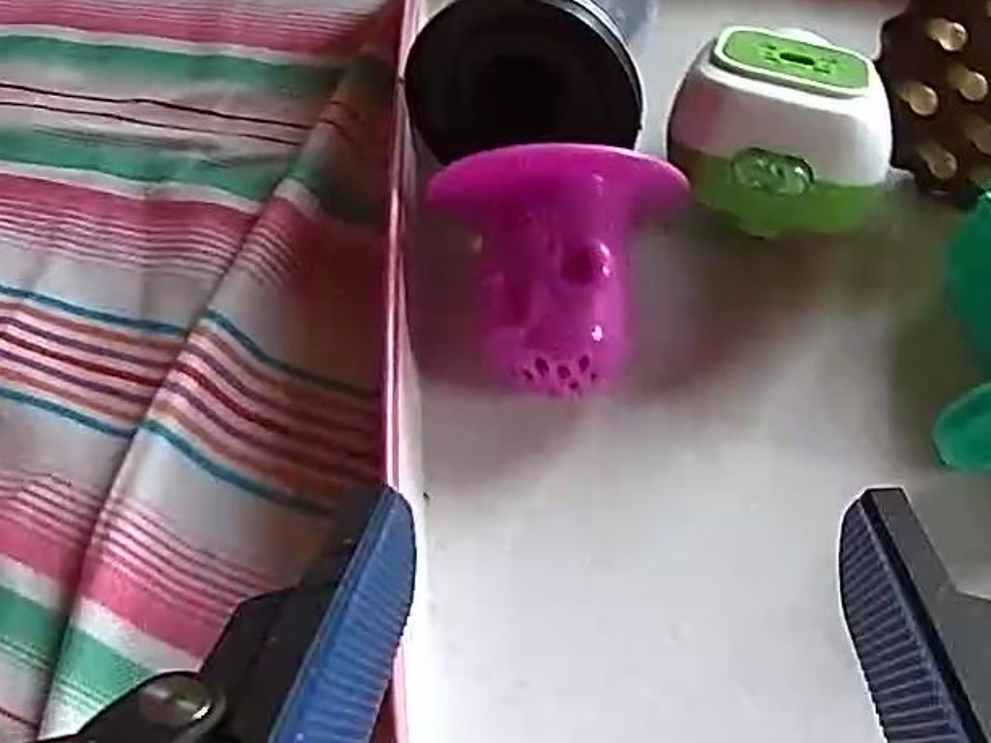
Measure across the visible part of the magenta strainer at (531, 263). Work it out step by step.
Physical span ~ 4.9 cm
Endpoints: (495, 368), (574, 143)
Apparent span = sqrt((574 - 495)**2 + (368 - 143)**2) = 238 px
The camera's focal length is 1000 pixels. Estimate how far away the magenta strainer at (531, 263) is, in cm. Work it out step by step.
Depth = focal length * physical span / apparent span = 1000 * 4.9 / 238 = 20.6 cm
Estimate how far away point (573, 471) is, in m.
0.207
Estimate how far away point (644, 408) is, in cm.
21.9
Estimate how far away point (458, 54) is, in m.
0.231
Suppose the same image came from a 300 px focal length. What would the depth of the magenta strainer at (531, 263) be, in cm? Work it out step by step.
Depth = focal length * physical span / apparent span = 300 * 4.9 / 238 = 6.2 cm
